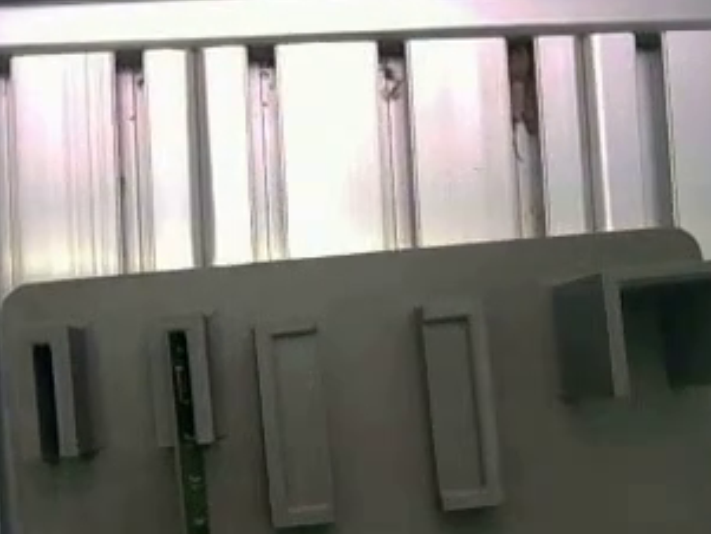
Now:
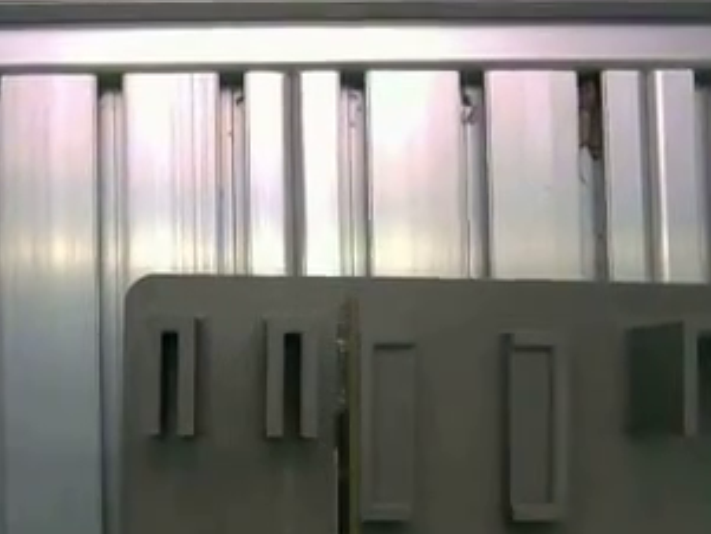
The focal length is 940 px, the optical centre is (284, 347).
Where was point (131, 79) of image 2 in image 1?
[19, 62]
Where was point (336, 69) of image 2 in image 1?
[243, 45]
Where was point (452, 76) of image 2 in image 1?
[370, 49]
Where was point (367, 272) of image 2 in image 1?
[272, 259]
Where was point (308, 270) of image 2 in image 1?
[217, 264]
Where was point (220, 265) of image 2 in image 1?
[124, 260]
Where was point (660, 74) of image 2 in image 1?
[597, 39]
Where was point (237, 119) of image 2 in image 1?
[139, 103]
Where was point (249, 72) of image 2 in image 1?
[148, 50]
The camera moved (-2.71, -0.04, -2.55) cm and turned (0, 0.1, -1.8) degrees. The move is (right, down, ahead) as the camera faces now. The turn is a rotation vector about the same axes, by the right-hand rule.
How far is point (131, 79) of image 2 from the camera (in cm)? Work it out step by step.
Match in image 1: (19, 62)
Lens distortion: small
Corrected for the turn = (19, 62) rotated by (0, -0.1, 1.8) degrees = (26, 54)
Parallax in x = 26 − 131 = -105 px
Pixels from centre = 26 − 284 = -258 px
Depth = (focal length × move right − pixels from centre × move ahead) ÷ parallax = (940 × (-2.71) − (-258) × (-2.55)) ÷ (-105) = (-2547.4 − 657.9) ÷ (-105) = -3205.3 ÷ (-105) = 30.5 cm
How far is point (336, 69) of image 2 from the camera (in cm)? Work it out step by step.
Match in image 1: (243, 45)
Lens distortion: small
Corrected for the turn = (243, 45) rotated by (0, -0.1, 1.8) degrees = (251, 44)
Parallax in x = 251 − 336 = -85 px
Pixels from centre = 251 − 284 = -33 px
Depth = (focal length × move right − pixels from centre × move ahead) ÷ parallax = (940 × (-2.71) − (-33) × (-2.55)) ÷ (-85) = (-2547.4 − 84.15) ÷ (-85) = -2631.55 ÷ (-85) = 31.0 cm
